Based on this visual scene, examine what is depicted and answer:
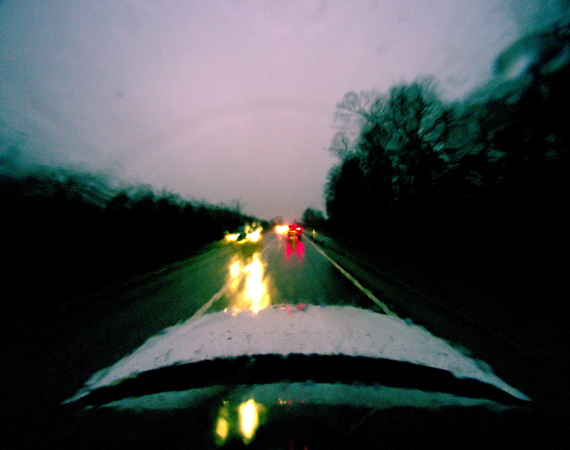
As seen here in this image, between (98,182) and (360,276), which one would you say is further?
(98,182)

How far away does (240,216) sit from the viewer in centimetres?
3759

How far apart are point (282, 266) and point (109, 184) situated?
25.8 meters

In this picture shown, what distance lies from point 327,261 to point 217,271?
4336mm

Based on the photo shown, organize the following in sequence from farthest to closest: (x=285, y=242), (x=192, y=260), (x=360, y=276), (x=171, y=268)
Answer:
(x=285, y=242), (x=192, y=260), (x=171, y=268), (x=360, y=276)

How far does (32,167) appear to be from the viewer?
54.2 feet

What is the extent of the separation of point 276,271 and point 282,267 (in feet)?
2.57

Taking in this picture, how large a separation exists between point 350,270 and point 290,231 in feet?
48.5

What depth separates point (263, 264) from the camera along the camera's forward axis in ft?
26.6

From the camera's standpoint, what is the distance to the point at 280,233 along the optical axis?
21847 mm

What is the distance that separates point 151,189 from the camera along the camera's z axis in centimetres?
2884

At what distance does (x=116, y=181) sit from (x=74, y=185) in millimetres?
4262

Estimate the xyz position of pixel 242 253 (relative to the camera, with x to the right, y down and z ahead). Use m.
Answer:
(-3.41, 2.13, 15.64)

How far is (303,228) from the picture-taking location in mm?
21796

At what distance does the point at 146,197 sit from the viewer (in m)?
27.0

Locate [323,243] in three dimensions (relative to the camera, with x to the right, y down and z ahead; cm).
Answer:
(302, 170, 1859)

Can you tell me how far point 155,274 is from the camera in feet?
25.5

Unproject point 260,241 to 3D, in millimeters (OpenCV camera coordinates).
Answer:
(-2131, 1327, 15895)

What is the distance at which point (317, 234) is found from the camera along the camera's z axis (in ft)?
74.3

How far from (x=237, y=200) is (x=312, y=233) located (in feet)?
63.6

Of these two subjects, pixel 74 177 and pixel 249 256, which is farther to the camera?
pixel 74 177

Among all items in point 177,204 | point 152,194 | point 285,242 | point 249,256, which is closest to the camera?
point 249,256

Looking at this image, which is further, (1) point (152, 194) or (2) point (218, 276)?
(1) point (152, 194)
